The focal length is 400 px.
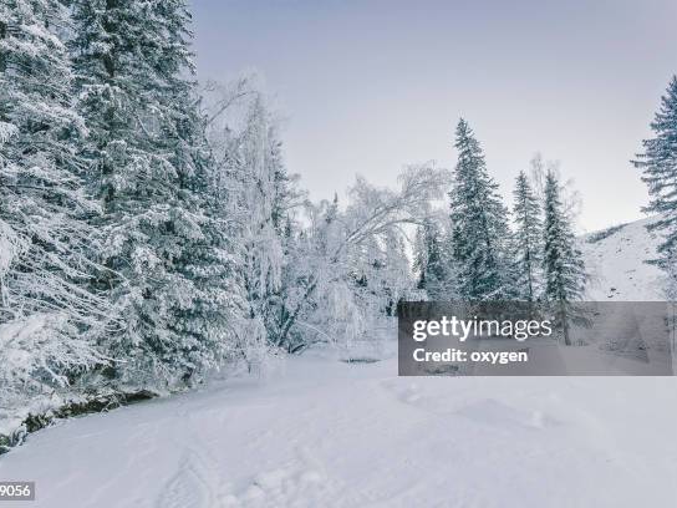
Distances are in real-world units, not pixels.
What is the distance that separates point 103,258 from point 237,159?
5.19 m

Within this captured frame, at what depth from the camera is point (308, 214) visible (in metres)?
14.9

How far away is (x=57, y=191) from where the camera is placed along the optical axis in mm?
7941

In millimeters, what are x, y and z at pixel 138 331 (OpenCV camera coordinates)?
(-5005, 1948, 9993)

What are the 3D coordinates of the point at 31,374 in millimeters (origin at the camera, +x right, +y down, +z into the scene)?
(-6869, 2689, 8882)

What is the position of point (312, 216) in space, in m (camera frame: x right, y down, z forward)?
(-0.95, -1.40, 14.90)

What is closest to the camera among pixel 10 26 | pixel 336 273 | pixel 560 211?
pixel 10 26

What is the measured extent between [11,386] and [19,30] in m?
6.73

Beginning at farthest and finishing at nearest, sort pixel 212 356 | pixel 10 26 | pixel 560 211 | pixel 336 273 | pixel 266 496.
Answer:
pixel 560 211
pixel 336 273
pixel 212 356
pixel 10 26
pixel 266 496

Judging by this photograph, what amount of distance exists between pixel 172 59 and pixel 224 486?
1169 centimetres

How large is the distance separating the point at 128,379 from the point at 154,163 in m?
5.74

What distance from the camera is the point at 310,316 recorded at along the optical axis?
15.0 metres

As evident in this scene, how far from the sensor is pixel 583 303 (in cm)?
2395

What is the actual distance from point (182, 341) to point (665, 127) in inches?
1005

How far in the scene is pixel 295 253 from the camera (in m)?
14.9

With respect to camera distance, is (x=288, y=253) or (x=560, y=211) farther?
(x=560, y=211)

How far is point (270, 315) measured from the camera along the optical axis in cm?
1518

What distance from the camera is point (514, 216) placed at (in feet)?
86.6

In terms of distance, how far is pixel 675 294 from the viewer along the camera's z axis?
755 inches

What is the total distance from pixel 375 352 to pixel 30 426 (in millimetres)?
11895

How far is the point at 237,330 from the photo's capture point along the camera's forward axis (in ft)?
39.3

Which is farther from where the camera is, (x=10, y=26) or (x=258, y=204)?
(x=258, y=204)

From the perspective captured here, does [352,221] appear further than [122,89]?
Yes
